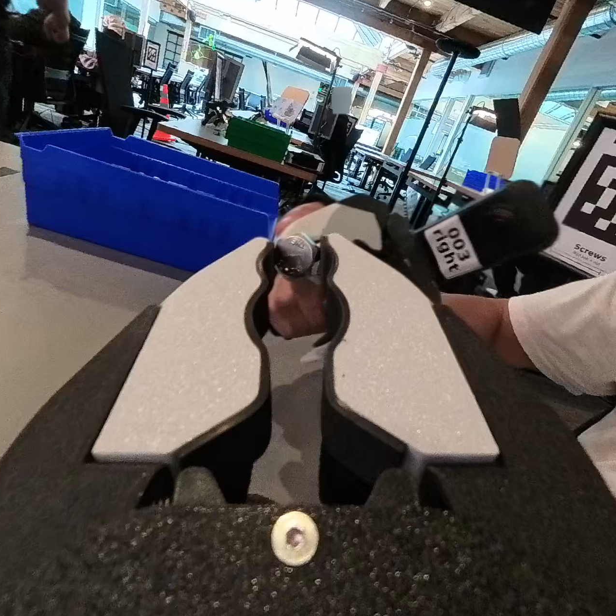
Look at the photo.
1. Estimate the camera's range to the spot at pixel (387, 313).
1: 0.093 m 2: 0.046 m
1
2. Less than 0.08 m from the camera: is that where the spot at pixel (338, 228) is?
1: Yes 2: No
2
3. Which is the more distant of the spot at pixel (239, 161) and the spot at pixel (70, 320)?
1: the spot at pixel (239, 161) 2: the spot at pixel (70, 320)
1
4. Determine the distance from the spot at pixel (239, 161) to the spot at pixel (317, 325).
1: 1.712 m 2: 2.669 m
1
